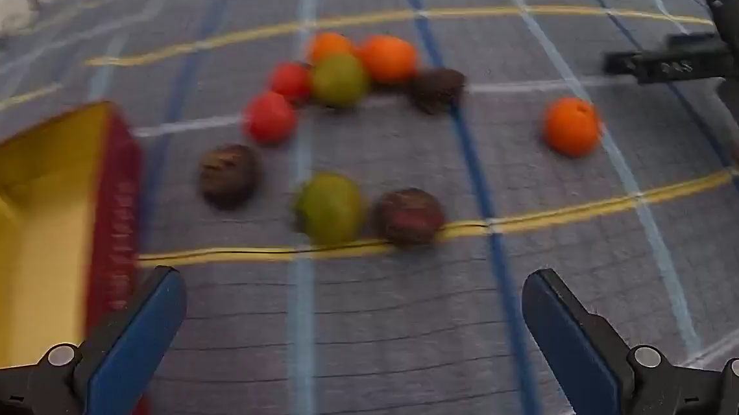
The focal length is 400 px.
Can you estimate how wide the green fruit actually is? Report lengths in centimetres. A rough figure will do. Answer in JSON.
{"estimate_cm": 5}
Can you tell me which is farther away, the lone orange or the plaid cloth? Answer in JSON.
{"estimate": "lone orange"}
Depth reading at the green fruit? Report lengths in centimetres. A rough figure will do. Answer in JSON.
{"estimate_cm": 31}
